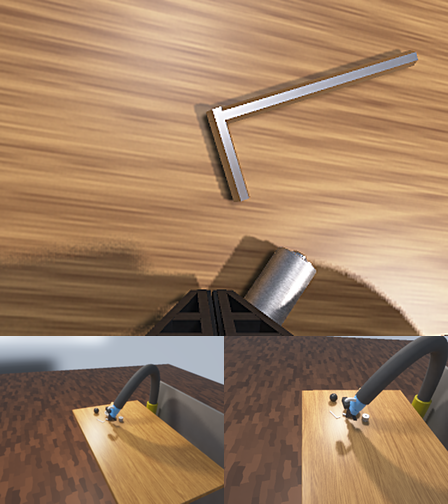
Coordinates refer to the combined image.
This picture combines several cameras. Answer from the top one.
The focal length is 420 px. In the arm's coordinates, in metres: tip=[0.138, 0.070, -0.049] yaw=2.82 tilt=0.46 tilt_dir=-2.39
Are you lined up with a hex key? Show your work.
Hex key: at (288, 98)
Spot straight below the gripper: (204, 293)
Gap right in the picture ≈ 0.020 m
Gap up in the picture ≈ 0.048 m
Picture right, in the arm's axes = (cos(yaw), sin(yaw)) = (cos(2.82), sin(2.82)) = (-0.949, 0.316)
Picture up, in the arm's axes = (-sin(yaw), cos(yaw)) = (-0.316, -0.949)
Move = gap right · picture right + gap up · picture up = 0.020 · (-0.949, 0.316) + 0.048 · (-0.316, -0.949) = (-0.034, -0.039) m
New position = tip + move = (0.138, 0.070) + (-0.034, -0.039) = (0.104, 0.031) m
Distance to move = √((-0.034)² + (-0.039)²) = 0.052 m
Lined up (within 0.02 m)? 0.052 ≥ 0.02, so no
